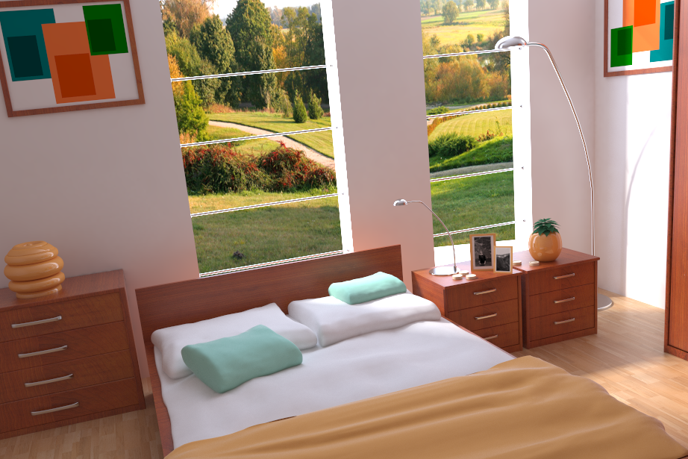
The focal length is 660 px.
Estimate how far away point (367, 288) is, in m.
3.30
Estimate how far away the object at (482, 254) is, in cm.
343.1
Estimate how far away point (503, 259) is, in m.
3.34
